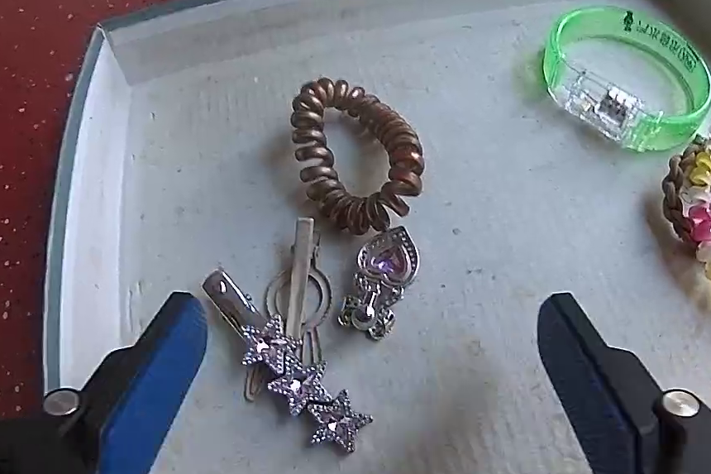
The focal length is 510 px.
**Question:** How much does the small silver charm seen at [386, 263] measure along its longest side?
**Answer:** 0.033 meters

**Question:** In the real world, how wide is the small silver charm seen at [386, 263]?
**Answer:** 0.014 meters

**Question:** I want the one farther from the camera, the small star charm seen at [335, 416] or the small silver charm seen at [386, 263].
**Answer:** the small silver charm

